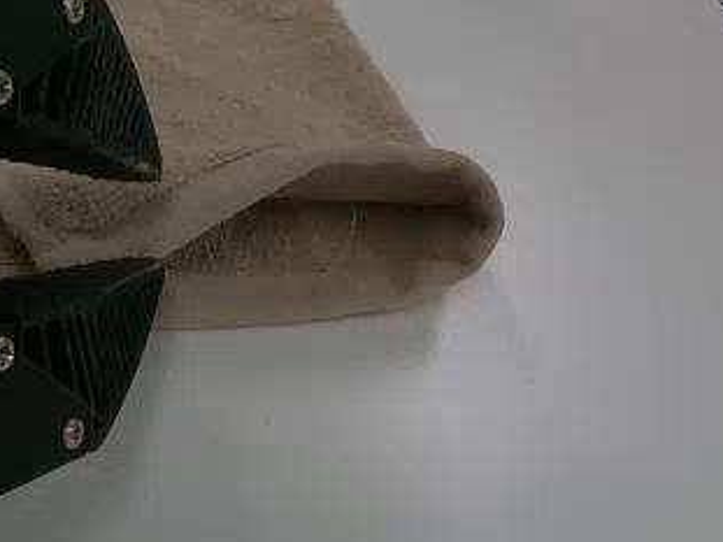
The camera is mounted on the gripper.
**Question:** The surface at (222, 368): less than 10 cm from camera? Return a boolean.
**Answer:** false

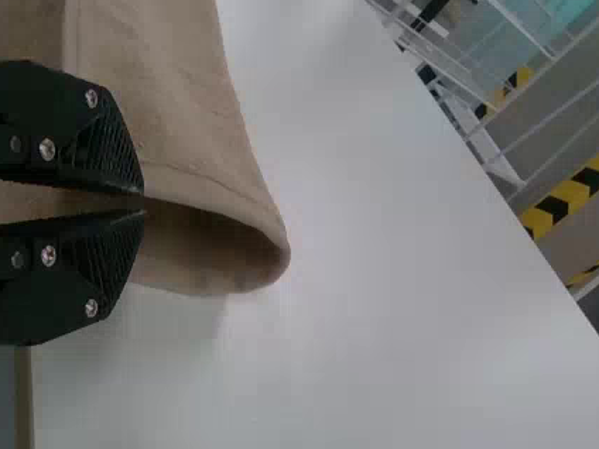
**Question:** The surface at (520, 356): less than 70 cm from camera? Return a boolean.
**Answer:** true

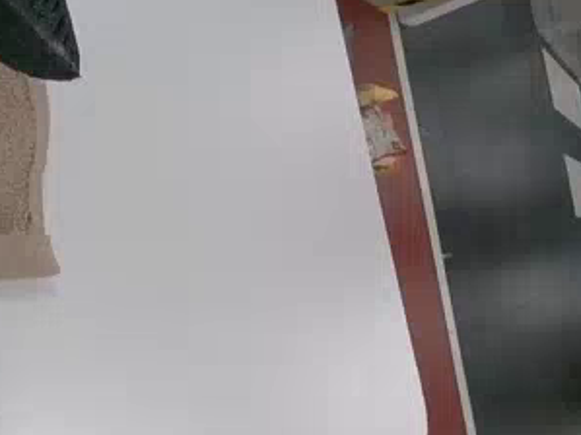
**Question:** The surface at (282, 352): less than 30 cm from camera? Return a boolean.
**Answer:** false

